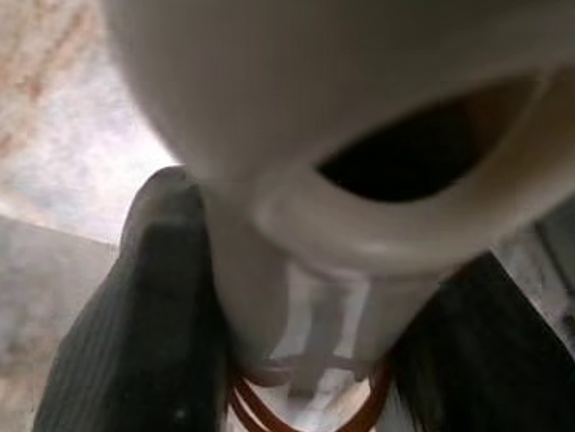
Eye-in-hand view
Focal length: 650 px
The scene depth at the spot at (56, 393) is 2.5 inches.
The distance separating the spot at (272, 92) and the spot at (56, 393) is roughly 1.7 inches.
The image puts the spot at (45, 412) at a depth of 2.5 inches.
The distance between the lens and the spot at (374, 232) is 3.2 inches.
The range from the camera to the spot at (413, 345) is 3.0 inches.
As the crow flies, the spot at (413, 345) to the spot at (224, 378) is 0.8 inches.
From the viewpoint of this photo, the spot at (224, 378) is 2.8 inches away.
